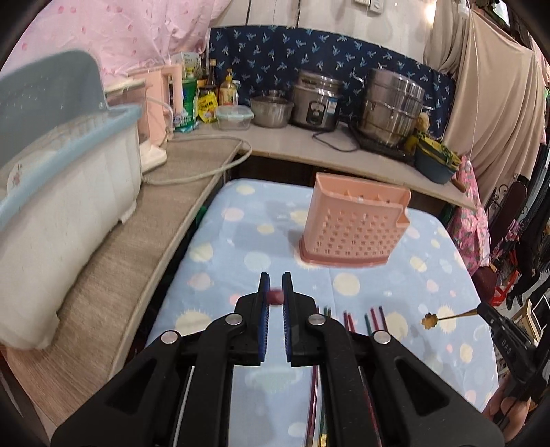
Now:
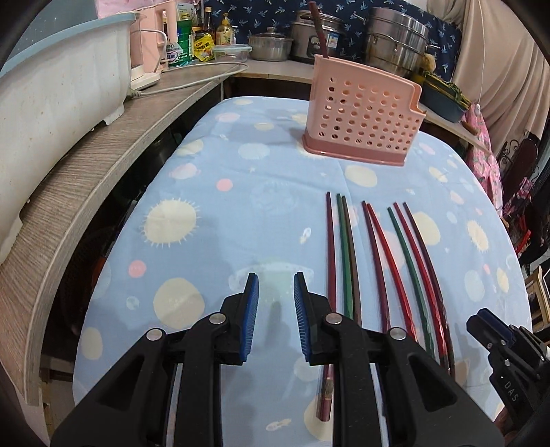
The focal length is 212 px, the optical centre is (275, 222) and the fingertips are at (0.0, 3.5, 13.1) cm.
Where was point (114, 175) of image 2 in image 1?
[147, 298]
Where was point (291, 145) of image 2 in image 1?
[289, 254]
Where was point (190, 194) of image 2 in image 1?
[208, 306]
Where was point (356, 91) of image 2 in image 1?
[349, 218]
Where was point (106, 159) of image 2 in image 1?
[134, 276]
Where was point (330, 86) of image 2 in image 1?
[327, 215]
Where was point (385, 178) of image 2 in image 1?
[367, 283]
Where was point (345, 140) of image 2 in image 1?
[336, 254]
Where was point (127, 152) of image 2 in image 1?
[154, 276]
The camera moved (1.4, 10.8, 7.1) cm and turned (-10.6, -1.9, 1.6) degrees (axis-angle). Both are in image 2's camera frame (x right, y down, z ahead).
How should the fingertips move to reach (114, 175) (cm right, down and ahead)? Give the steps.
Same point in image 1: (147, 298)
Lens distortion: too large to triangulate
Estimated depth ≈ 17.1 cm
Right of the camera ≈ -17.0 cm
Down from the camera ≈ -5.0 cm
Offset = (right, down, depth) − fingertips = (-17.0, -5.0, 17.1) − (0.0, 3.5, 13.1) = (-17.0, -8.5, 4.0) cm
Between the fingers? no
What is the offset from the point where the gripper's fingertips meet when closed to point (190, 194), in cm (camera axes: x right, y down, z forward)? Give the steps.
Same point in image 1: (208, 306)
Lens distortion: too large to triangulate
Estimated depth ≈ 23.8 cm
Right of the camera ≈ -10.2 cm
Down from the camera ≈ -3.4 cm
Offset = (right, down, depth) − fingertips = (-10.2, -3.4, 23.8) − (0.0, 3.5, 13.1) = (-10.2, -6.9, 10.7) cm
Between the fingers? no
